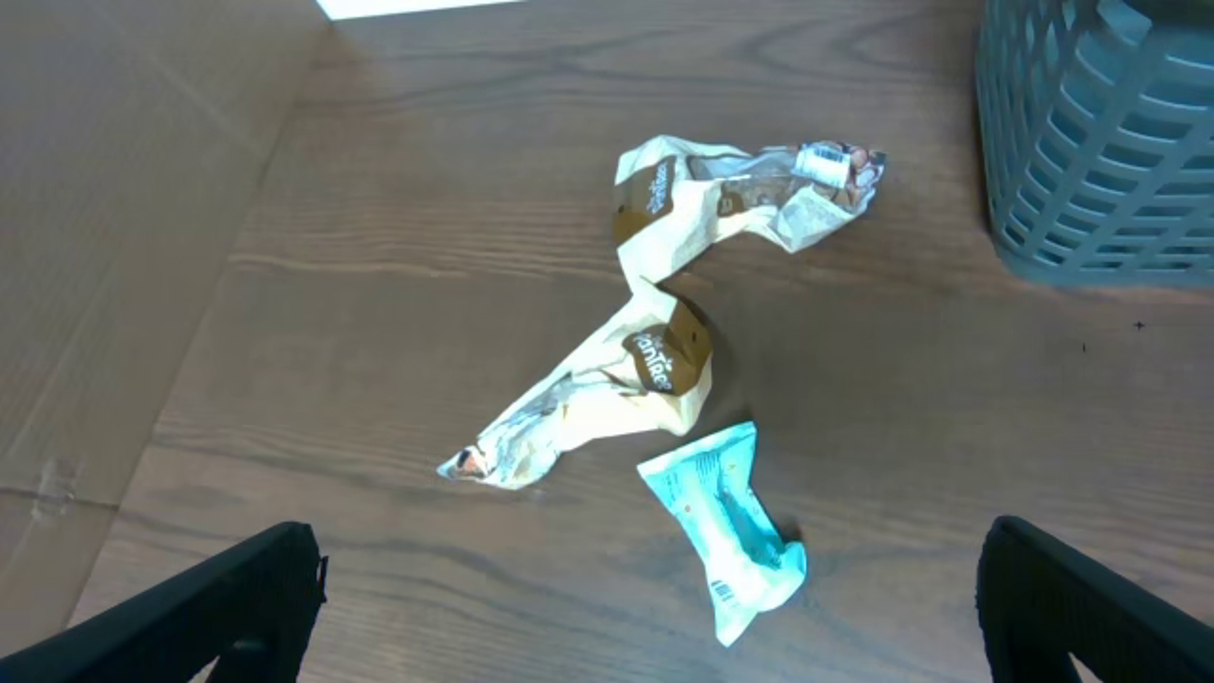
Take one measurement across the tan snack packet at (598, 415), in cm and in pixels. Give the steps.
True span ≈ 17.6 cm
Edge pixels: (521, 487), (700, 322)
Span in pixels = √((700 - 521)² + (487 - 322)²) = 243 px
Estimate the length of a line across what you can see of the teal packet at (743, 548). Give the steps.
True span ≈ 11.3 cm
Edge pixels: (694, 443), (771, 608)
Span in pixels = √((771 - 694)² + (608 - 443)²) = 182 px
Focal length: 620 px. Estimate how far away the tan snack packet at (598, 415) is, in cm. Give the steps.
Depth = focal length · true span / span in pixels = 620 · 17.6 / 243 = 44.9 cm
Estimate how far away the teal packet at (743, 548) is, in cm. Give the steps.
Depth = focal length · true span / span in pixels = 620 · 11.3 / 182 = 38.5 cm
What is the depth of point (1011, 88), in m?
0.368
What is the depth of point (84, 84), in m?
0.518
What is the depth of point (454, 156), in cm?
62.1
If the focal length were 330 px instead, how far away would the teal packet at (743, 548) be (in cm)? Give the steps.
Depth = focal length · true span / span in pixels = 330 · 11.3 / 182 = 20.5 cm
